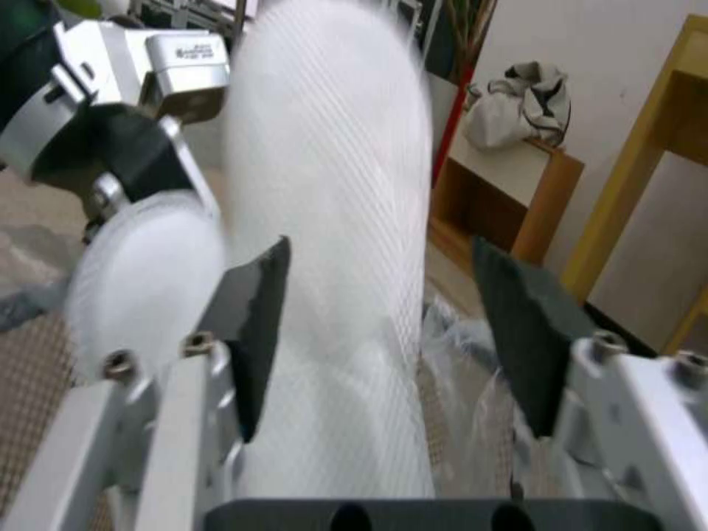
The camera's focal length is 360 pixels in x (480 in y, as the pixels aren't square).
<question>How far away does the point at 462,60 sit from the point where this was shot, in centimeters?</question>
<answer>roughly 243.2 centimetres</answer>
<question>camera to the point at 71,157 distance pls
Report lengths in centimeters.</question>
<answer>roughly 14.9 centimetres</answer>
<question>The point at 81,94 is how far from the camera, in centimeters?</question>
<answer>roughly 14.2 centimetres</answer>
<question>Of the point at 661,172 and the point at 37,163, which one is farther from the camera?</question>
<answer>the point at 661,172</answer>
